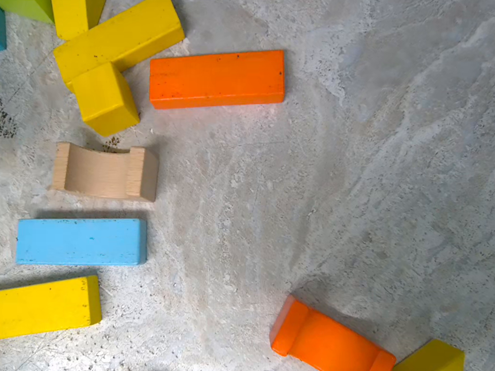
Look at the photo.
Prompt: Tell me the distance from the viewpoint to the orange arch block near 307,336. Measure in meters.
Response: 0.19 meters

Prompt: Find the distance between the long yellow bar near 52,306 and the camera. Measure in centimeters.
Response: 21 centimeters

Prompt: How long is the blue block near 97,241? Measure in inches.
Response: 3 inches

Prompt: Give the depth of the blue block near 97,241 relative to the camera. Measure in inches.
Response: 8 inches

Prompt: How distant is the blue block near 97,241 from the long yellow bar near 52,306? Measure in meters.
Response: 0.05 meters

